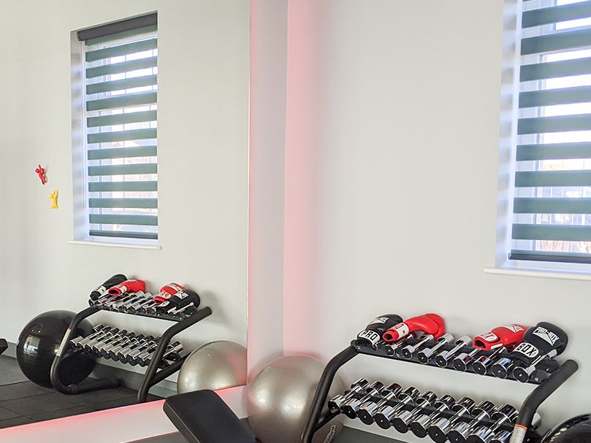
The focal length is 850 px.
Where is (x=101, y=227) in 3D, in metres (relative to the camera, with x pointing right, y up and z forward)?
(-0.88, -0.03, 3.81)

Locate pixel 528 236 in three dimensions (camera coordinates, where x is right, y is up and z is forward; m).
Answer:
(0.99, -0.07, 3.76)

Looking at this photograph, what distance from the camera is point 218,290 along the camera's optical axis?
13.9ft

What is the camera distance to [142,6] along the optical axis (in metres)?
3.93

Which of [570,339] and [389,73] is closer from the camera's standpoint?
[570,339]

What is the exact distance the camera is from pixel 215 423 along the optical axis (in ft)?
10.0

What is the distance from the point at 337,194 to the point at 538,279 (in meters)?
1.15

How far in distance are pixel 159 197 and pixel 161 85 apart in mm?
524

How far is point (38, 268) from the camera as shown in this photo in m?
3.59

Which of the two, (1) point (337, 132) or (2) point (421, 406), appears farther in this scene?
(1) point (337, 132)

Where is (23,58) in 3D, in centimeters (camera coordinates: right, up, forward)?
(-113, 68, 350)

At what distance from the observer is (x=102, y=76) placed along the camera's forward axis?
3799 mm

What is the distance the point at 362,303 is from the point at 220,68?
1360 mm

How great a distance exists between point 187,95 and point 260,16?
25.4 inches

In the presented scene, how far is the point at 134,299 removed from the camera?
12.9ft

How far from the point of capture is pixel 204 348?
165 inches

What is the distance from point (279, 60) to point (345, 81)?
0.41 metres

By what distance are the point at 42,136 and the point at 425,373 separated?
203 centimetres

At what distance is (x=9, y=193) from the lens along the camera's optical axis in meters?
3.48

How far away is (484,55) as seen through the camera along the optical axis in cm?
378
